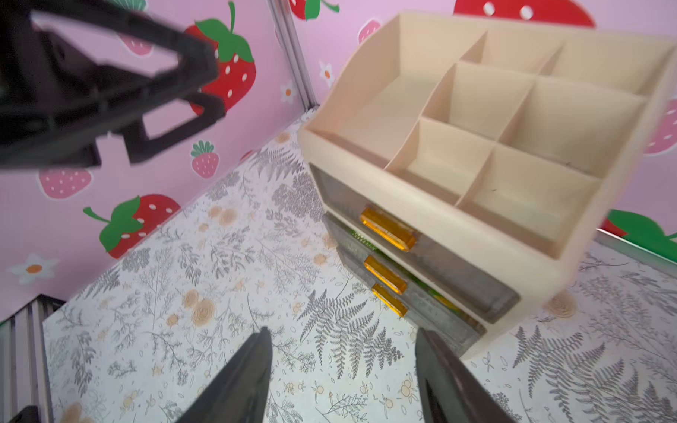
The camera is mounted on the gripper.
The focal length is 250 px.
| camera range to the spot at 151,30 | 4.0 in |
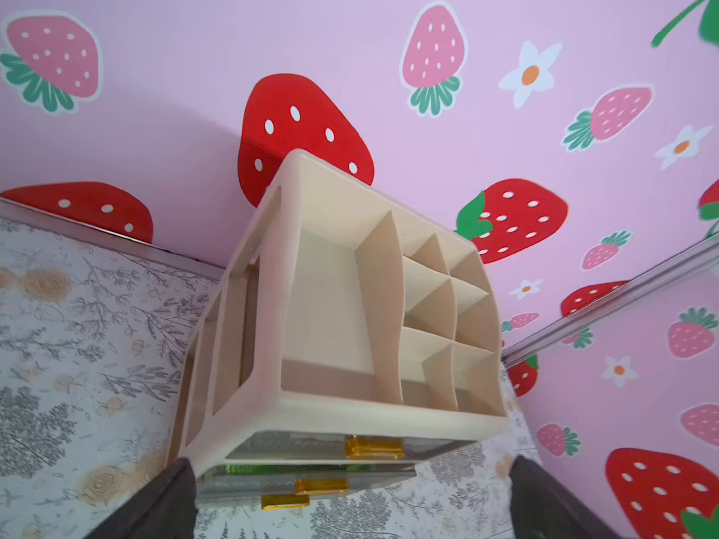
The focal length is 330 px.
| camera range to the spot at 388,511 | 16.8 in |
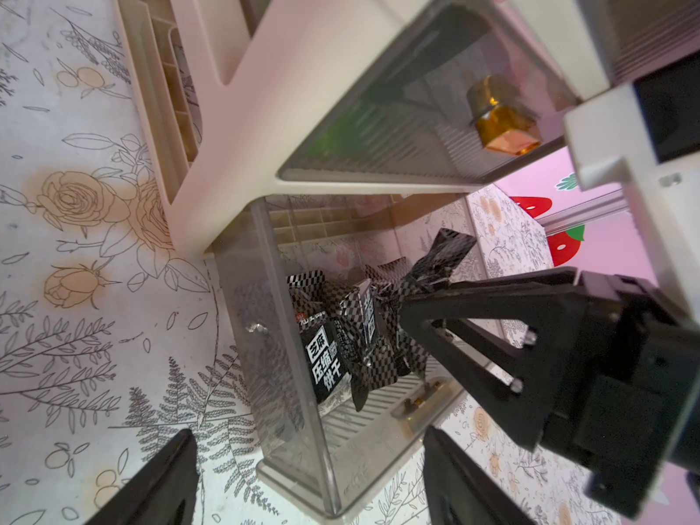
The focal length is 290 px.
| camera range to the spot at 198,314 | 5.7 in |
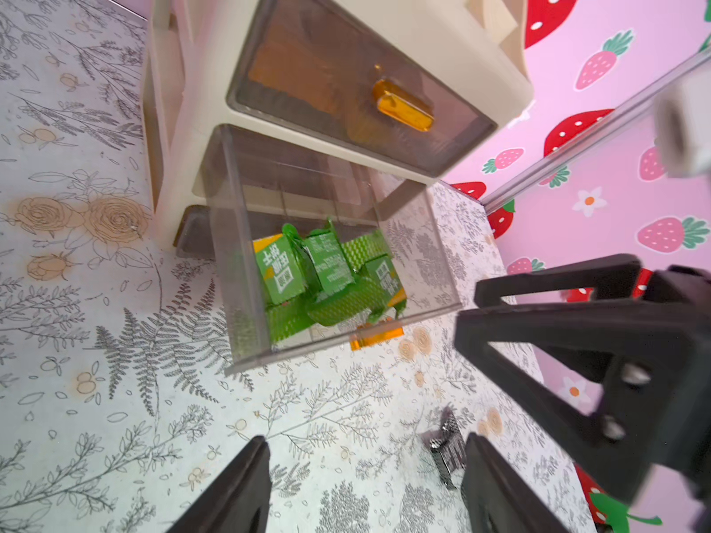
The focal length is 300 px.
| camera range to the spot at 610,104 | 23.6 in |
